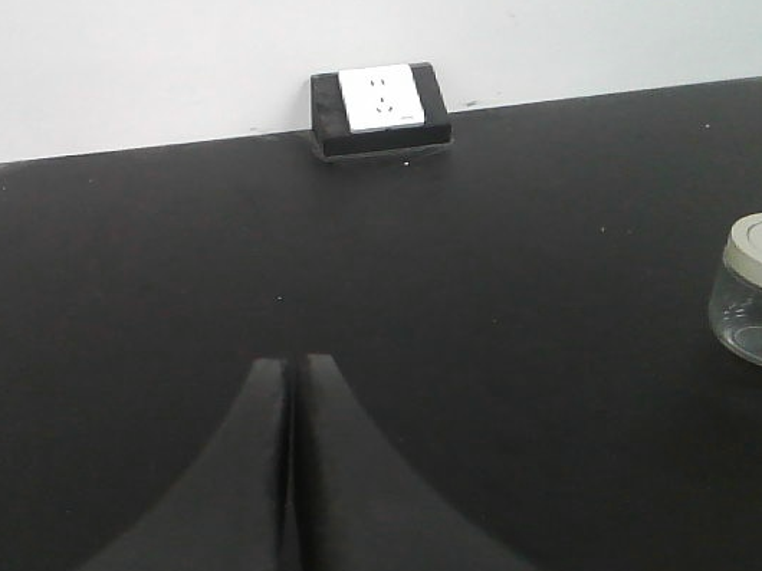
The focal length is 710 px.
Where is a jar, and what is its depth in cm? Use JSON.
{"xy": [745, 289], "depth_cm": 44.2}
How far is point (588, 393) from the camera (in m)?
0.451
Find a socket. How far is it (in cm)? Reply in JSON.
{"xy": [380, 102], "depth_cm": 80.3}
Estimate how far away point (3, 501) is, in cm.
40.6
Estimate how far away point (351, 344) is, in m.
0.508
